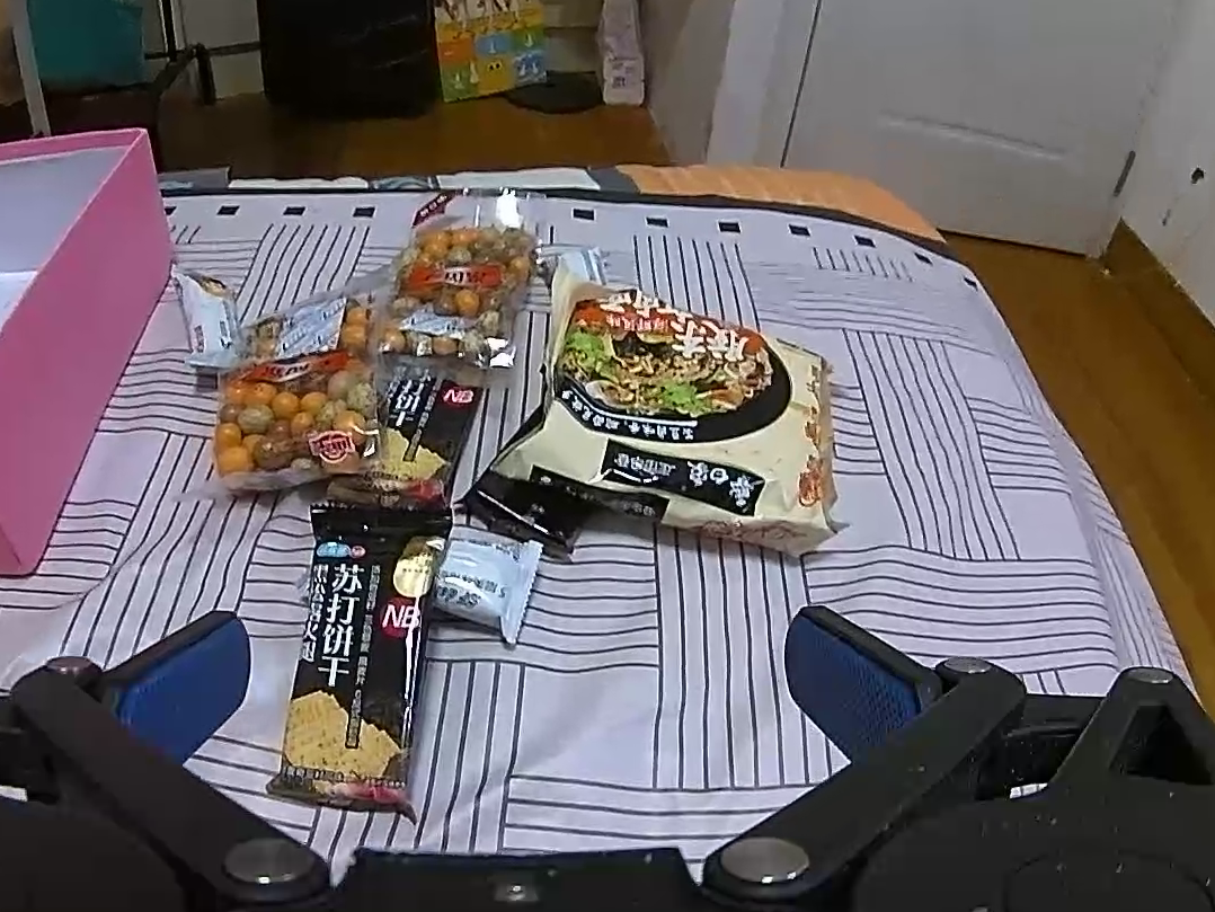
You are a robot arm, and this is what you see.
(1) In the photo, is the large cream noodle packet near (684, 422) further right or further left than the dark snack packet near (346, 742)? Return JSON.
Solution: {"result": "right"}
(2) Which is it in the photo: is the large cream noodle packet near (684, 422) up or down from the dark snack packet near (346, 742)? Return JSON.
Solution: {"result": "up"}
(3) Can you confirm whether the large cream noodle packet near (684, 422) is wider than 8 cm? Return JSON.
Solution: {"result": true}
